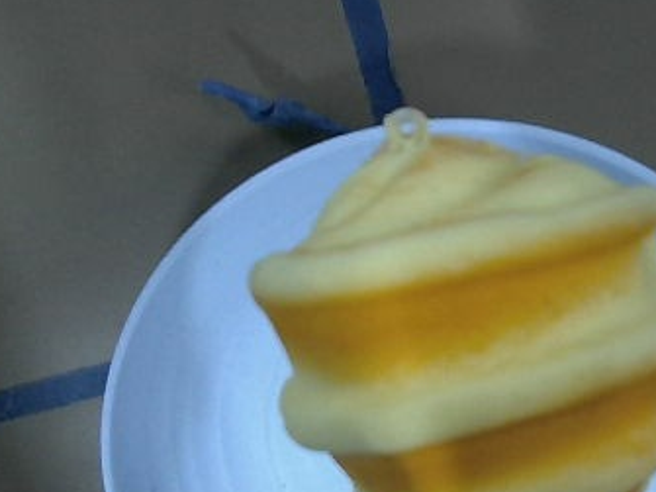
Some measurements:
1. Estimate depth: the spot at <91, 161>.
roughly 0.275 metres
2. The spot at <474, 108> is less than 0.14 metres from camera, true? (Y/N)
N
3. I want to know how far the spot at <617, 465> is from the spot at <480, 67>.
roughly 0.157 metres
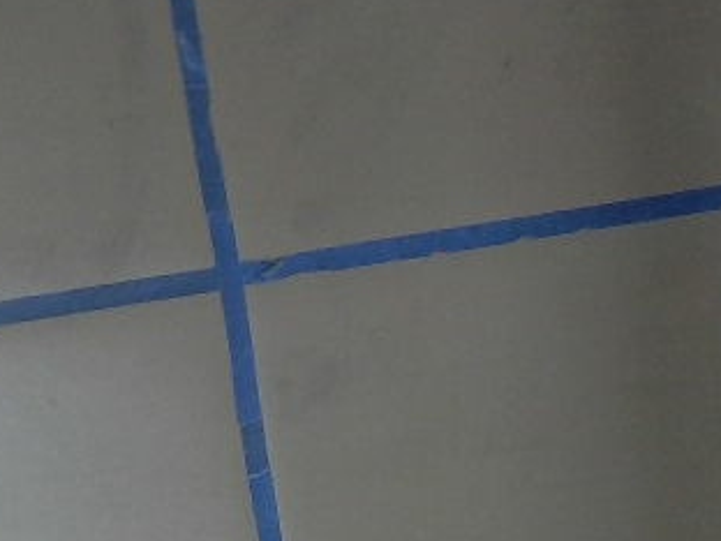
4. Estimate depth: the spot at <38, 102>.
roughly 0.434 metres
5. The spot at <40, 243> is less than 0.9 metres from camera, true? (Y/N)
Y
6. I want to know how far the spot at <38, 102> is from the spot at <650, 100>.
roughly 0.248 metres
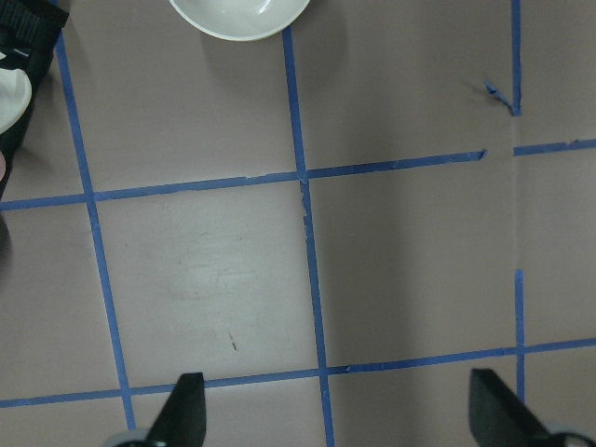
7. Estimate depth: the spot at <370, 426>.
roughly 0.540 metres
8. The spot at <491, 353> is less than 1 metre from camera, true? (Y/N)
Y
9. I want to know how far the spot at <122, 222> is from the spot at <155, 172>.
roughly 0.069 metres
